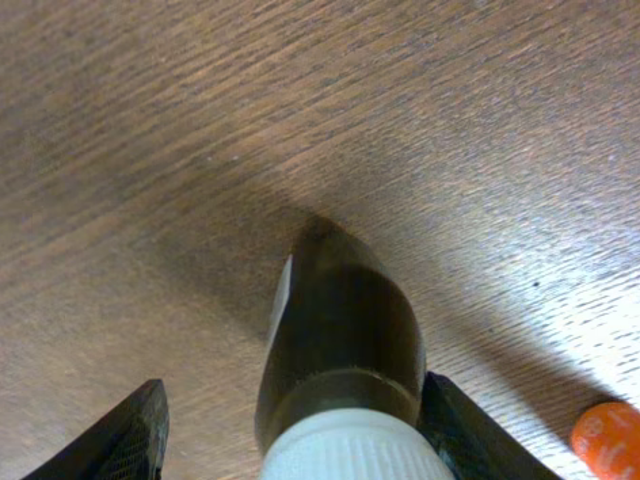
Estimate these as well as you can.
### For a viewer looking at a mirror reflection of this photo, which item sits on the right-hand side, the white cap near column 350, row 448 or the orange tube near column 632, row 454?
the white cap

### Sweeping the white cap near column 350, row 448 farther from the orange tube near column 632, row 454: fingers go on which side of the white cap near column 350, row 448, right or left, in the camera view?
right

